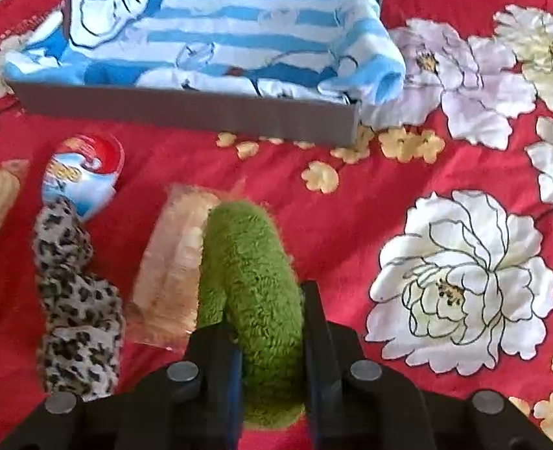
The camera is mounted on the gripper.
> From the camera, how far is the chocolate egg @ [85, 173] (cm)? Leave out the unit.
22.1
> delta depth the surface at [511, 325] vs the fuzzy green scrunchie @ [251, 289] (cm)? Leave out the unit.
7.8
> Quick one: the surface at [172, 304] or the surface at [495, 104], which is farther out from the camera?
surface at [495, 104]
